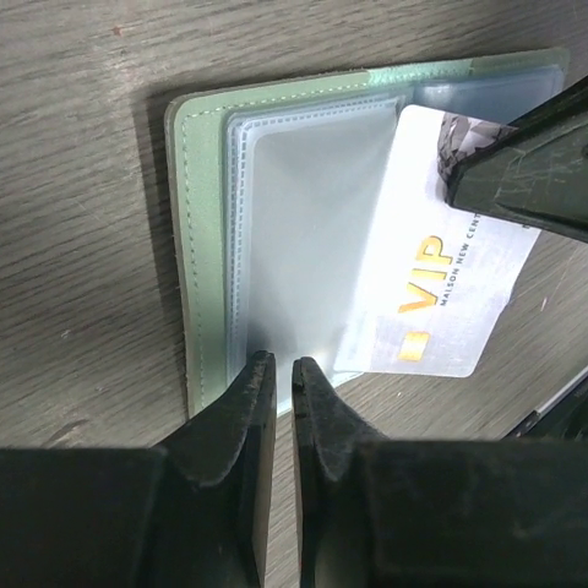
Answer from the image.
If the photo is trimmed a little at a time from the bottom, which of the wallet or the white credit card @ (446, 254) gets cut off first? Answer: the white credit card
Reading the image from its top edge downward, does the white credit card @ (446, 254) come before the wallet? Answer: no
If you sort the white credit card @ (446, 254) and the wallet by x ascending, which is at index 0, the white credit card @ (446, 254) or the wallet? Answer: the wallet
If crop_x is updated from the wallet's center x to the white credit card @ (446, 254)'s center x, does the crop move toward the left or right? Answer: right
